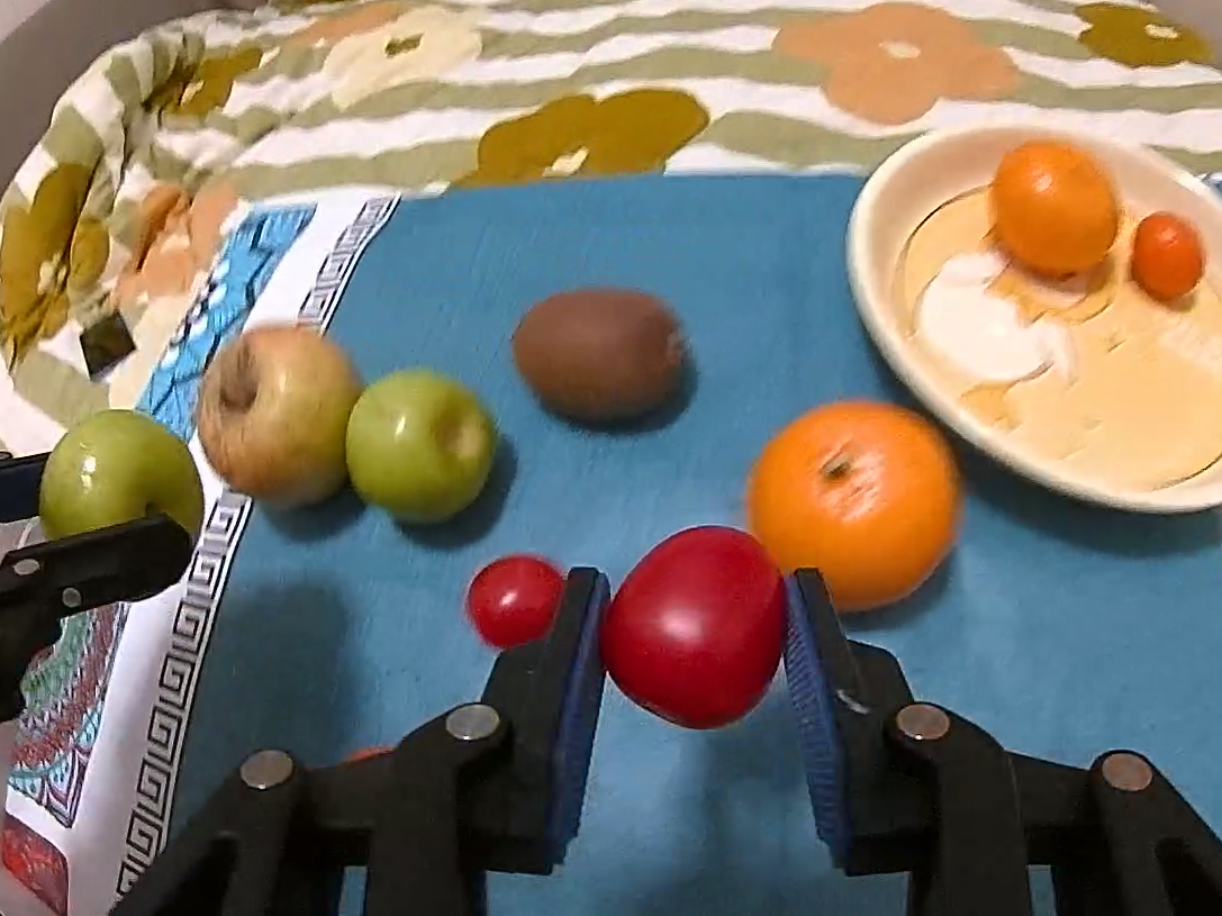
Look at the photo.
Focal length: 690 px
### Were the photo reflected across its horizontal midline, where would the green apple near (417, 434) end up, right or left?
left

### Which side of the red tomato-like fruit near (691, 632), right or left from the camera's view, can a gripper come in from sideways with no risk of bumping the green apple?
right

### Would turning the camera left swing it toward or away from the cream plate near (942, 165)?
away from

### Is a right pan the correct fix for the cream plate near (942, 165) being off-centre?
yes

